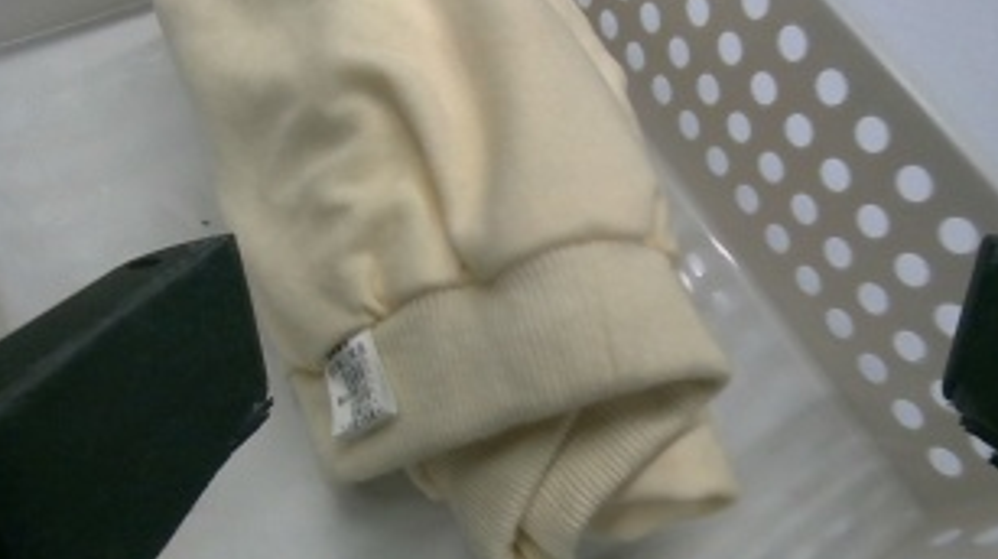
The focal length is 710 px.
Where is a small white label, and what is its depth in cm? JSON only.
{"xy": [355, 385], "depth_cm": 14.3}
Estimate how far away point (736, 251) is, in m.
0.22
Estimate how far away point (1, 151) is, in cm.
20.4
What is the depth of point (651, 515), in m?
0.15
